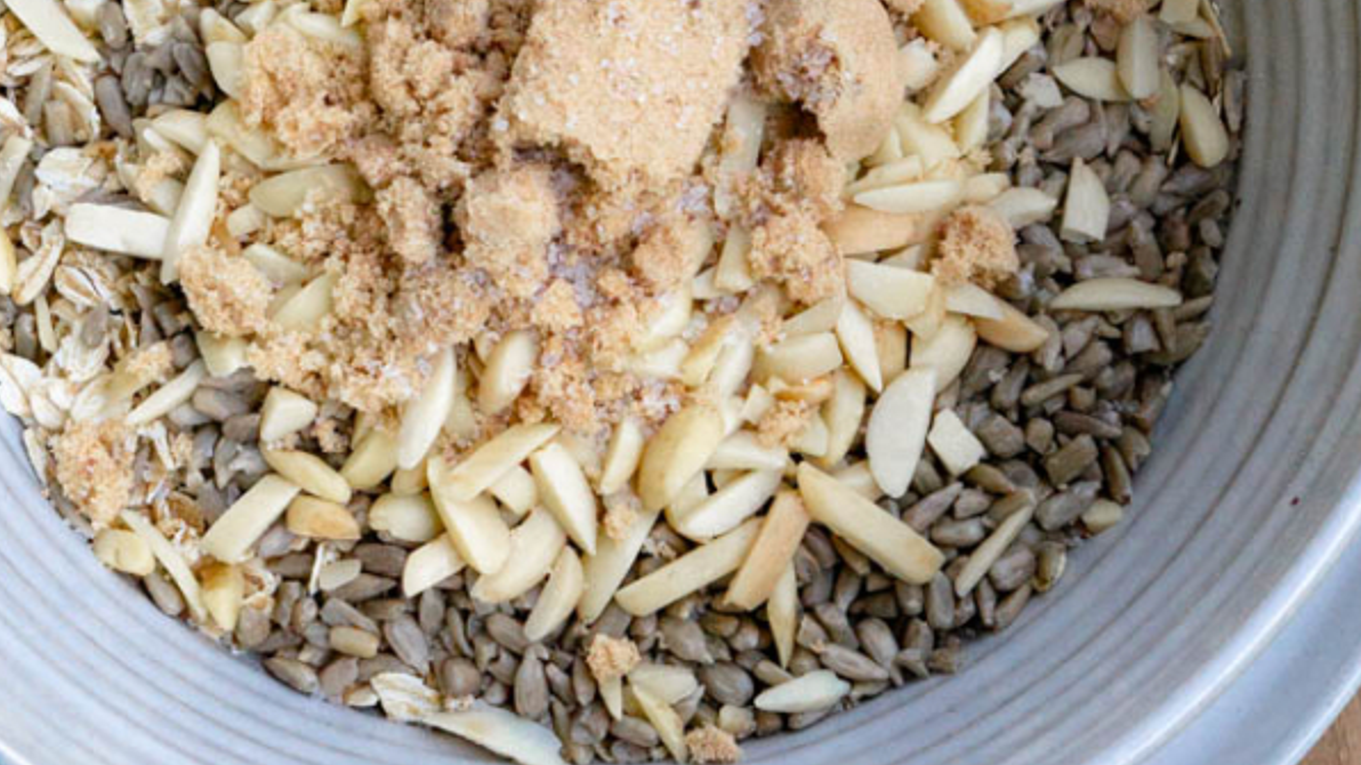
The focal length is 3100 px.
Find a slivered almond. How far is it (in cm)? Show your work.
Position in the image: (868, 526)
Edge pixels: (795, 473), (935, 576)
Apparent size = √((935 - 795)² + (576 - 473)²) = 174 px
True size ≈ 1.9 cm
Depth = focal length · true size / apparent size = 3100 · 1.9 / 174 = 33.9 cm
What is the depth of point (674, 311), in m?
0.344
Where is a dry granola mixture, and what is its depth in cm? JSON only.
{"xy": [594, 147], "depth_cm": 33.1}
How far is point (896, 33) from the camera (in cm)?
35.2
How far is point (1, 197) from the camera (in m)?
0.353
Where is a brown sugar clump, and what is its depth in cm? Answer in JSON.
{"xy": [631, 49], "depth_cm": 33.1}
